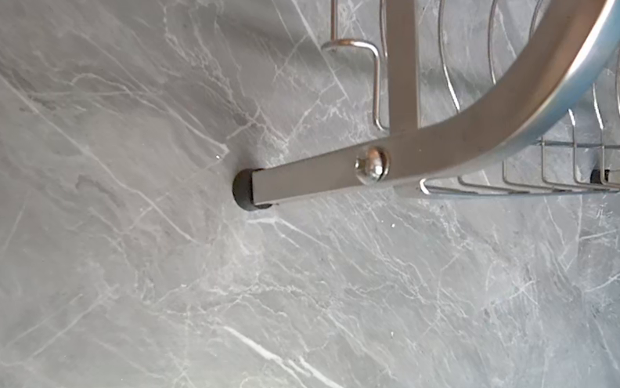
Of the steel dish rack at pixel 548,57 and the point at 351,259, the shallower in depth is the steel dish rack at pixel 548,57.
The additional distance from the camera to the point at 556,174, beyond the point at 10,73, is 20.3 cm.
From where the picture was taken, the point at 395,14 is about 15.8 cm away.
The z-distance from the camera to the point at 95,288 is 18.0 cm.
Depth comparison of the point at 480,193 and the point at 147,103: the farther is the point at 480,193.
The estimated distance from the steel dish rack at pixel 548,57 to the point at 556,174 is 29.4 cm.
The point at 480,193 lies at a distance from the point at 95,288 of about 22.0 cm.
